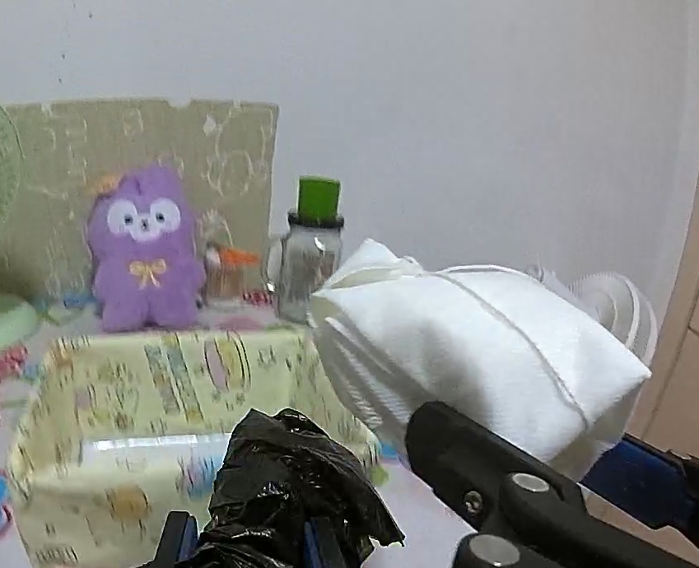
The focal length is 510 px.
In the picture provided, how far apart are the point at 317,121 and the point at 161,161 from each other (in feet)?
0.750

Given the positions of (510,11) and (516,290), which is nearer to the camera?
(516,290)

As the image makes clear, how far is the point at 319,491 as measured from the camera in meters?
0.113

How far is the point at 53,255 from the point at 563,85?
3.034 feet

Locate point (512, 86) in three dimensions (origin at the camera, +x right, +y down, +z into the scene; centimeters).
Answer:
(29.8, -35.7, 82.5)

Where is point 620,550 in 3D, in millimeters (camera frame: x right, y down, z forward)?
(43, 35, 60)

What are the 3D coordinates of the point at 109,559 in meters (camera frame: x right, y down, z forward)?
(-0.122, 0.141, 0.213)

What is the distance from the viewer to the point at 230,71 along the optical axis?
0.647 m

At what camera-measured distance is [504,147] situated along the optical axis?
85.7 centimetres

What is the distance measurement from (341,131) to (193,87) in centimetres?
22.2

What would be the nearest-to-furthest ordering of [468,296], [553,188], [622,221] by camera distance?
1. [468,296]
2. [553,188]
3. [622,221]

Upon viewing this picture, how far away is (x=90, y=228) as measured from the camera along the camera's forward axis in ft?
1.888

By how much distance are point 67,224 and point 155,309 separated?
0.662ft

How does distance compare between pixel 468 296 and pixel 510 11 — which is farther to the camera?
pixel 510 11

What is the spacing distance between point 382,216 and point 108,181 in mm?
415

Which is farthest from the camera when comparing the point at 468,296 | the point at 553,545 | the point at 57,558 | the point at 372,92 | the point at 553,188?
the point at 553,188

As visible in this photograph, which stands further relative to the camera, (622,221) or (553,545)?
(622,221)

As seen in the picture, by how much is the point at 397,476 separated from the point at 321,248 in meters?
0.322

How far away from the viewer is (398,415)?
0.124 meters

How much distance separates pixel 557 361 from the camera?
11.0 cm

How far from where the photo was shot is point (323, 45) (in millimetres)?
685

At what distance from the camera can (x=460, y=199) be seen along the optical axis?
2.806ft

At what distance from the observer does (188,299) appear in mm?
590
